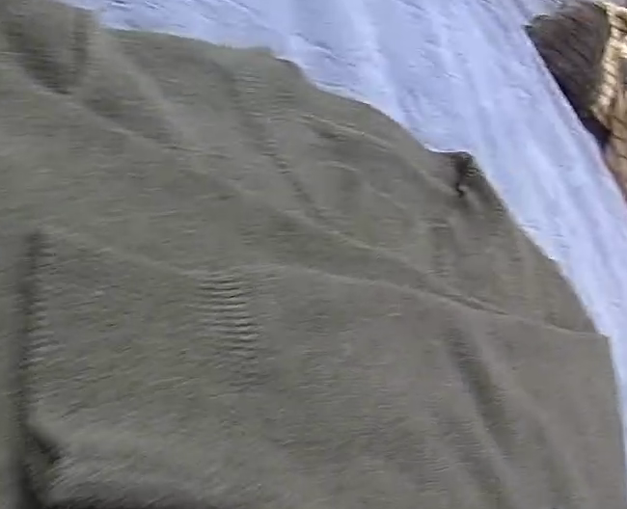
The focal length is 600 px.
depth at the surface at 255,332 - 18.9 centimetres
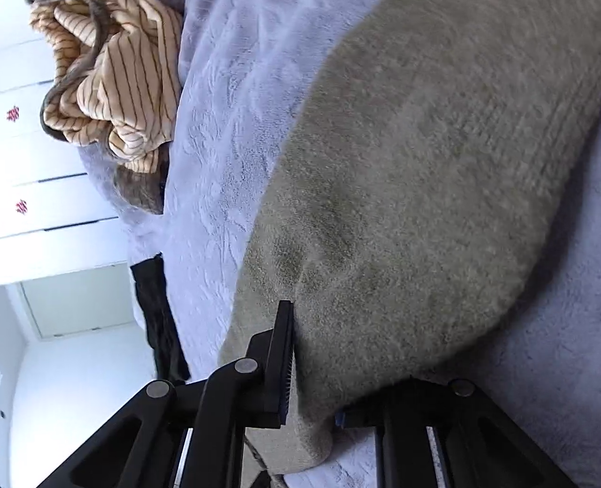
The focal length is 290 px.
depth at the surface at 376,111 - 7.5 centimetres
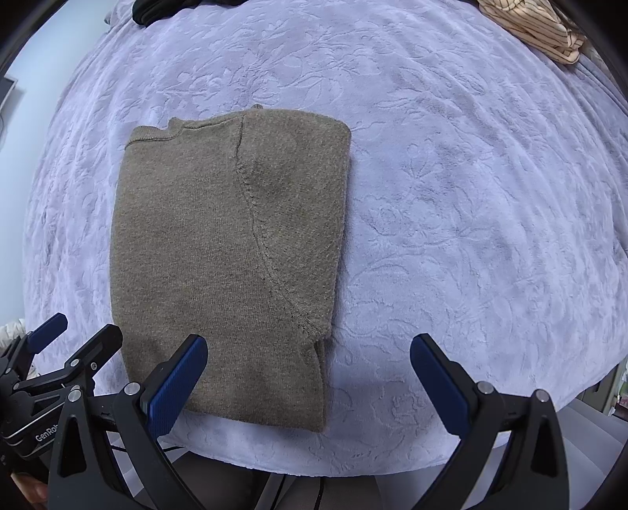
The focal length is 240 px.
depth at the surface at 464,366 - 16.7 centimetres
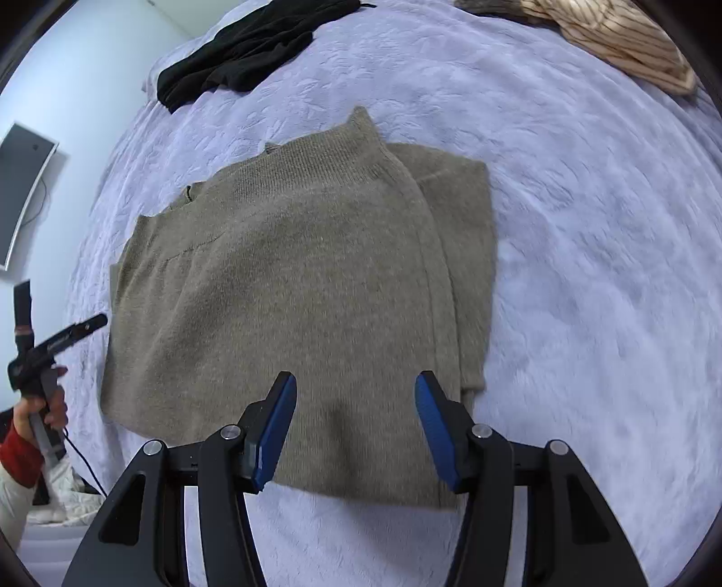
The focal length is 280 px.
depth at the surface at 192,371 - 20.4 centimetres
